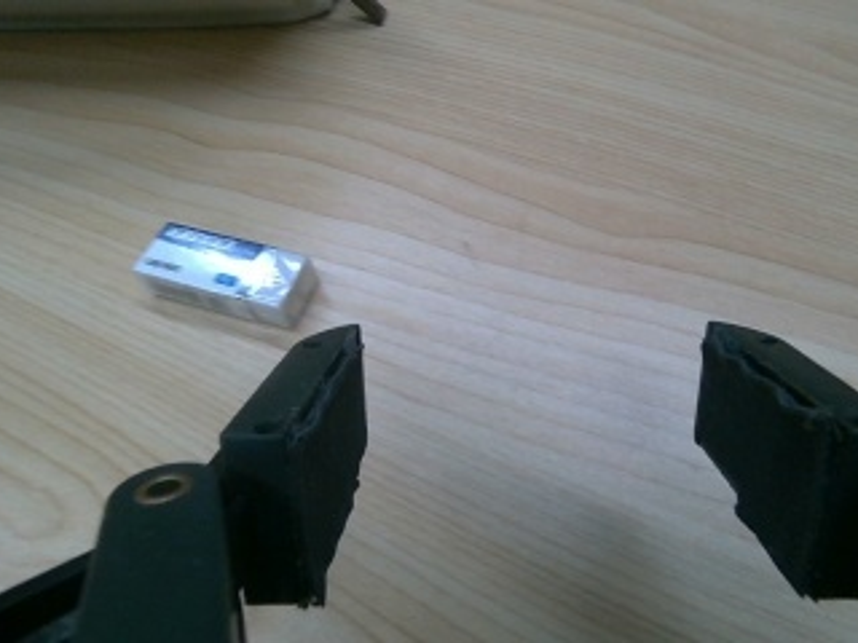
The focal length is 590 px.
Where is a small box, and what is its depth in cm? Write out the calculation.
Pixel: (231, 274)
Edge pixels: (144, 252), (310, 296)
Apparent span = sqrt((310 - 144)^2 + (296 - 252)^2) = 172 px
Real span ≈ 4.5 cm
Depth = focal length * real span / apparent span = 590 * 4.5 / 172 = 15.4 cm
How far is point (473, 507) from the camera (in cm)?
12.8
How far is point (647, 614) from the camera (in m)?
0.12
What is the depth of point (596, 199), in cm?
17.4
